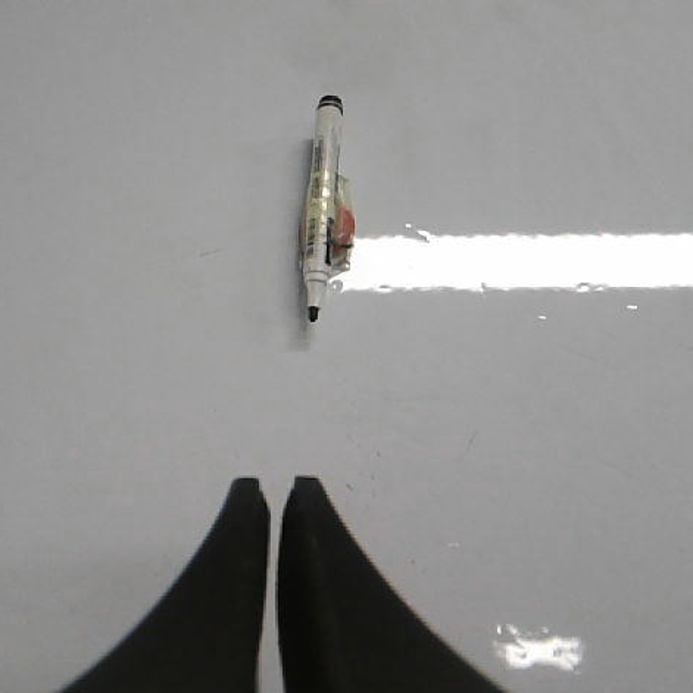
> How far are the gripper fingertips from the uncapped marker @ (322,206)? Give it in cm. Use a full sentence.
Measured at the fingertips, my distance to the uncapped marker @ (322,206) is 29.0 centimeters.
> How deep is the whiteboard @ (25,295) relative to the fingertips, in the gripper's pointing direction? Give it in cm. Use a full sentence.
In the pointing direction, the distance still to close between the jaws and the whiteboard @ (25,295) is 28.5 centimeters.
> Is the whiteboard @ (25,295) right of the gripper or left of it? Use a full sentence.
To center on the whiteboard @ (25,295), the arm must translate left.
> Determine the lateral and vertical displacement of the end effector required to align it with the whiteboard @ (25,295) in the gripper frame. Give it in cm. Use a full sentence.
It's 13.3 centimeters to the left and 5.4 centimeters down in the gripper's frame.
